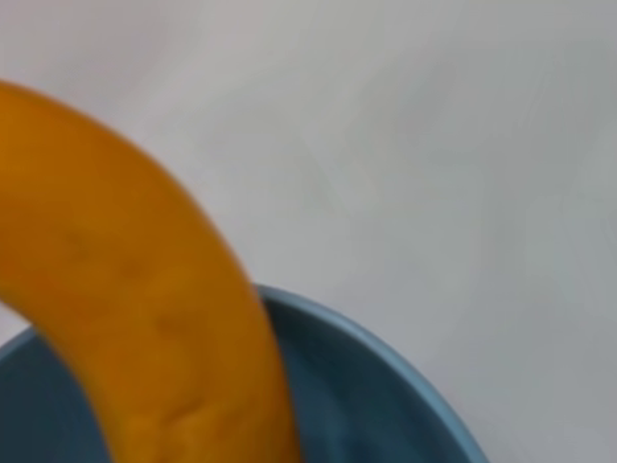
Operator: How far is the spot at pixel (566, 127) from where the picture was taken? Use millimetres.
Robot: 306
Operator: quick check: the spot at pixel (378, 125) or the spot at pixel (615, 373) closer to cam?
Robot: spot at pixel (615, 373)
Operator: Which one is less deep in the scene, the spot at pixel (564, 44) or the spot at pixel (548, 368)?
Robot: spot at pixel (548, 368)
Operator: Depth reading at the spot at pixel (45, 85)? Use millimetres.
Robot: 424
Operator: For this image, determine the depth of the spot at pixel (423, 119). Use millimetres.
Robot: 329
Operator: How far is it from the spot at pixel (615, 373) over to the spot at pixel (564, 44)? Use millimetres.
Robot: 139
